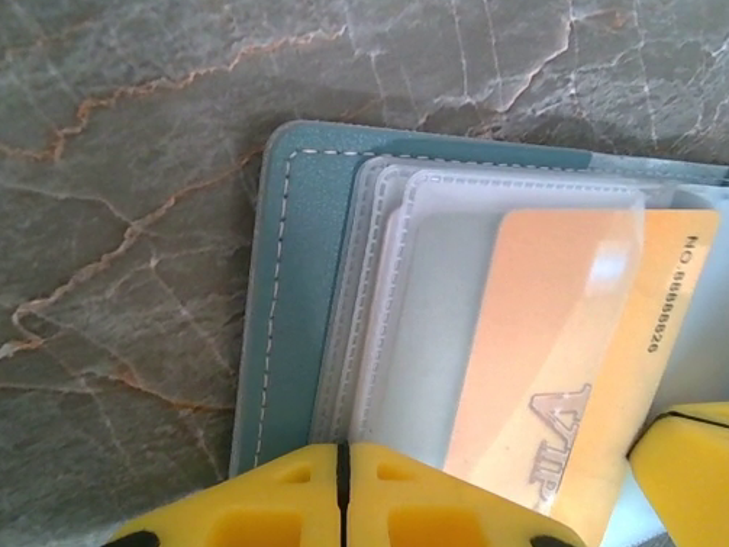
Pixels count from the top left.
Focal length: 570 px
the surface at (323, 530)/the surface at (583, 176) closer to camera ... The surface at (323, 530)
the surface at (212, 312) → the surface at (557, 29) length ... 0.072 m
dist the surface at (323, 530) to the surface at (536, 337) ... 0.054 m
